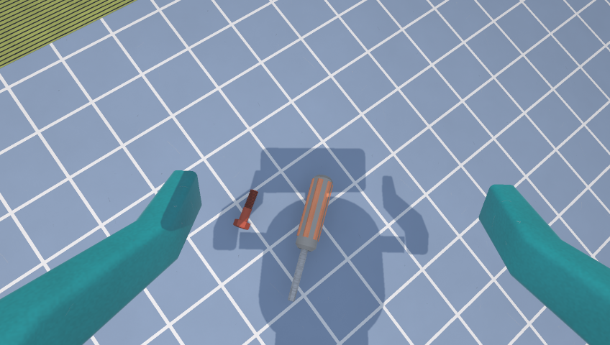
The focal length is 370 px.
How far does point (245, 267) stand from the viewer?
0.323 metres

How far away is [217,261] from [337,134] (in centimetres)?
16.4

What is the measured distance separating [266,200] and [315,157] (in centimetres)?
6.3

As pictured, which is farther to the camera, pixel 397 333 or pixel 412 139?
pixel 412 139

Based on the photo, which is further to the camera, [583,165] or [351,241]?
[583,165]

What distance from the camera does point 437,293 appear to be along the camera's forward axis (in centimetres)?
34.2

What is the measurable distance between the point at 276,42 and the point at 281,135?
0.101 m

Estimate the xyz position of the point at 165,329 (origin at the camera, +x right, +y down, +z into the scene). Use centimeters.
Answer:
(-11.5, 12.9, 30.3)

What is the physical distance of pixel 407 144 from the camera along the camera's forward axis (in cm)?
37.3

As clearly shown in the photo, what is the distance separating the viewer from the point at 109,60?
34.9 centimetres

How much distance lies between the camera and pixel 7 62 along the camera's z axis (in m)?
1.221

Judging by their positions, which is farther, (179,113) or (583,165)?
(583,165)

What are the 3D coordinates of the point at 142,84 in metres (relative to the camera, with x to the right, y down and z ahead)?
(-0.153, -0.083, 0.348)

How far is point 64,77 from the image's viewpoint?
0.339m

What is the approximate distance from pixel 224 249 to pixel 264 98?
149 millimetres

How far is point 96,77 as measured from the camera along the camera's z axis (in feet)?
1.126

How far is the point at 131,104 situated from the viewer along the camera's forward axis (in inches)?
13.47
